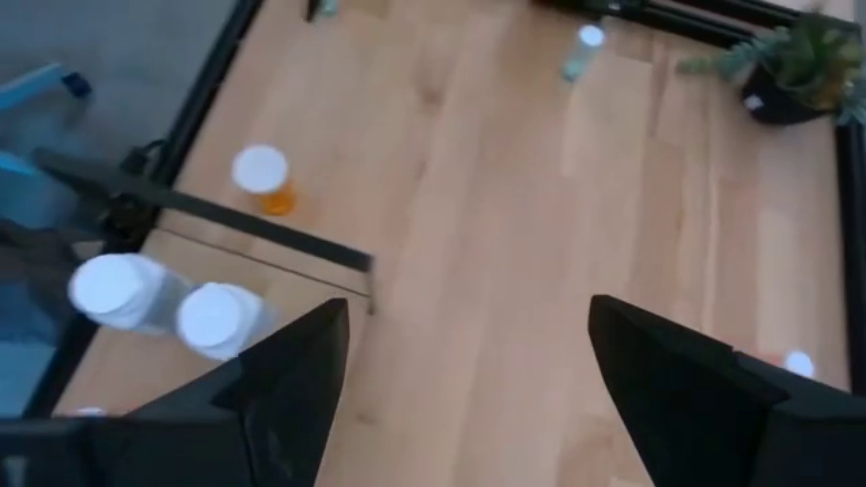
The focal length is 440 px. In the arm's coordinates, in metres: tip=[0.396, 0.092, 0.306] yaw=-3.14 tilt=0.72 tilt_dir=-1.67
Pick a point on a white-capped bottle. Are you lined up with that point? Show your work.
White-capped bottle: at (127, 291)
Where the gripper would land, going straight down: (411, 378)
Offset right in the image ~ -0.189 m
Offset up in the image ~ 0.043 m
Image right, in the arm's axes = (cos(yaw), sin(yaw)) = (cos(-3.14), sin(-3.14)) = (-1.000, -0.002)
Image up, in the arm's axes = (-sin(yaw), cos(yaw)) = (0.002, -1.000)
Move = offset right * image right + offset up * image up = -0.189 * (-1.000, -0.002) + 0.043 * (0.002, -1.000) = (0.189, -0.043) m
Target = tip + move = (0.396, 0.092) + (0.189, -0.043) = (0.585, 0.049) m
Length of the move = sqrt(0.189**2 + (-0.043)**2) = 0.194 m
Lined up (within 0.02 m)? 0.194 >= 0.02, so no
